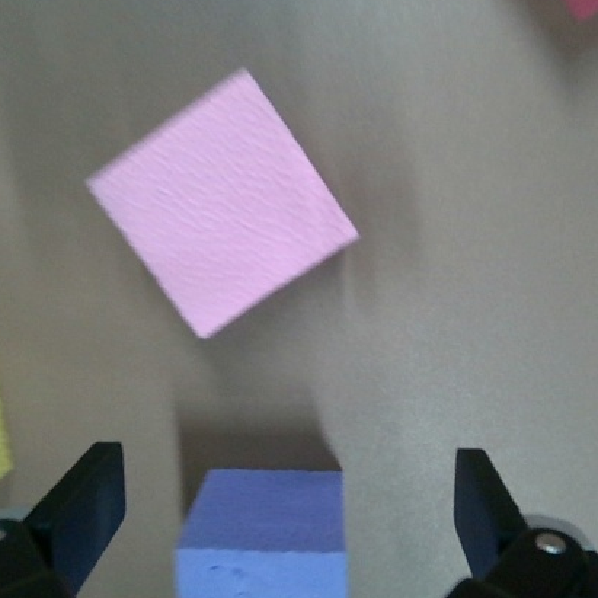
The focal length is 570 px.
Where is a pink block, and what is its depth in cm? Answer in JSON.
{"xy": [220, 200], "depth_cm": 17.0}
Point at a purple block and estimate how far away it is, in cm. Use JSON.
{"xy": [261, 544], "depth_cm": 19.6}
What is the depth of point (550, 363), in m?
0.24
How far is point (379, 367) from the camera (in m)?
0.24
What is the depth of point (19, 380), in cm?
24.4
